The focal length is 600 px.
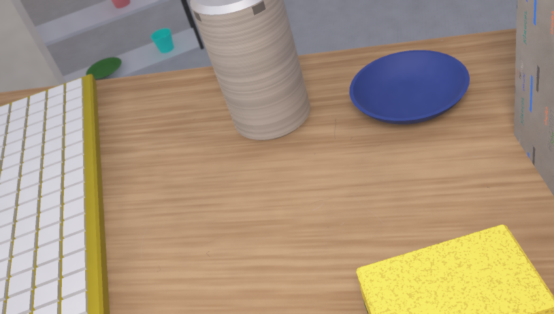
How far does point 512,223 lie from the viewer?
36.6 centimetres

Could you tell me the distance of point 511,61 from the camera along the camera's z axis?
48.5cm

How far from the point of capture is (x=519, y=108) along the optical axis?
1.302 feet

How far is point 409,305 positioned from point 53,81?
1.803 metres

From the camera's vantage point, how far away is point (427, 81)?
0.484 metres

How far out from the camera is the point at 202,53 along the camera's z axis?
96.62 inches

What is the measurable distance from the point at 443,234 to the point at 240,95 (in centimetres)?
18.1

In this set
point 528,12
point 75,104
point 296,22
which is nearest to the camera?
point 528,12

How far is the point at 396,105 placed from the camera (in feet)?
1.545

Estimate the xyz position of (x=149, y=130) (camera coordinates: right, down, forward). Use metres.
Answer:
(-0.114, -0.024, 0.535)

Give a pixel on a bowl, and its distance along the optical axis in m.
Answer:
(409, 86), 0.485 m

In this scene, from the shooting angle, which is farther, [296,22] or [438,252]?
[296,22]

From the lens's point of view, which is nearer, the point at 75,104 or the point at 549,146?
the point at 549,146

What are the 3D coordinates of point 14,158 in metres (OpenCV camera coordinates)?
(-0.230, 0.001, 0.522)

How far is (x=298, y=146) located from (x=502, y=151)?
0.151 metres

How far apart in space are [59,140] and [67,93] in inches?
3.09

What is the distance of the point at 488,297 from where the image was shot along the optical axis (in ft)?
0.967

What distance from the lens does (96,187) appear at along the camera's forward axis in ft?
1.545
